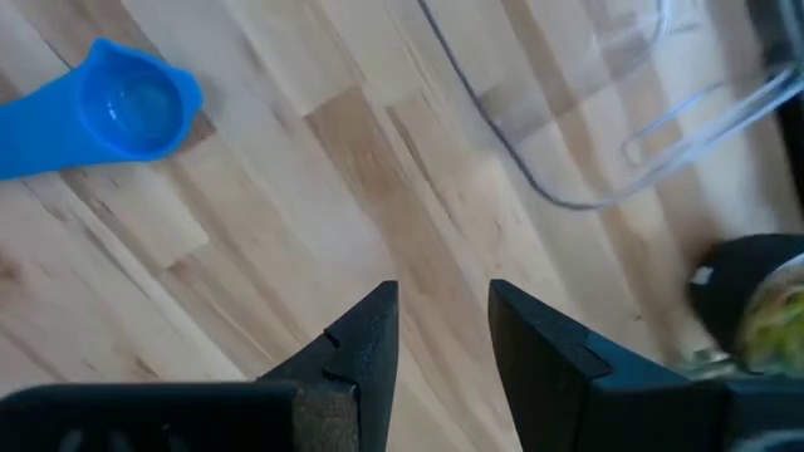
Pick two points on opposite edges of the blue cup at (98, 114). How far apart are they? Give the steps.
Physical size ~ 5.3 cm
Edges: (90, 52), (105, 163)
Apparent size = sqrt((105 - 90)**2 + (163 - 52)**2) = 112 px
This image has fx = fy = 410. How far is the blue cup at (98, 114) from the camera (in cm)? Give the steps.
Depth = focal length * physical size / apparent size = 410 * 5.3 / 112 = 19.4 cm
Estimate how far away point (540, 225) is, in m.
0.280
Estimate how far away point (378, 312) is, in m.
0.084
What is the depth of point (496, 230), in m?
0.276
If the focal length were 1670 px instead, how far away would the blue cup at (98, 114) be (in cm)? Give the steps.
Depth = focal length * physical size / apparent size = 1670 * 5.3 / 112 = 79.0 cm
